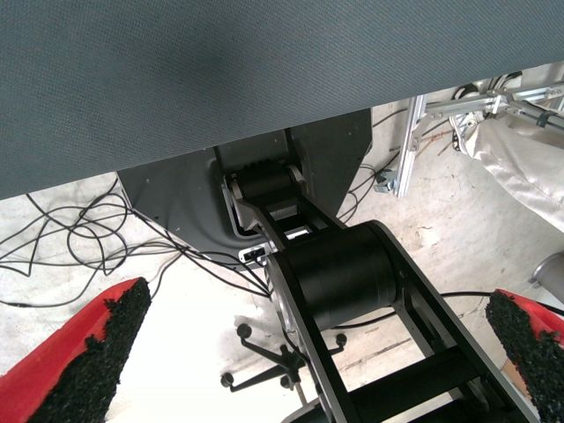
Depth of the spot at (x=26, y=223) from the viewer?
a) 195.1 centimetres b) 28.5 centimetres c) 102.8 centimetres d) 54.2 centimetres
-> c) 102.8 centimetres
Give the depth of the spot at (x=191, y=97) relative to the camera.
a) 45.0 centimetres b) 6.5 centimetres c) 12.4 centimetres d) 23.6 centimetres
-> c) 12.4 centimetres
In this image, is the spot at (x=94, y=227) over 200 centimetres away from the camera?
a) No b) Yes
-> a) No
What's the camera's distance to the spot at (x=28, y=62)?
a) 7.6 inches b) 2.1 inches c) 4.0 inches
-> c) 4.0 inches
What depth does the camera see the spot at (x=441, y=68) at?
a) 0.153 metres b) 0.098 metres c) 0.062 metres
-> a) 0.153 metres
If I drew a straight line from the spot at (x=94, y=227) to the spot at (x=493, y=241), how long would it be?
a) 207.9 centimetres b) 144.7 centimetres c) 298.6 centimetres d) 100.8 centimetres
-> a) 207.9 centimetres
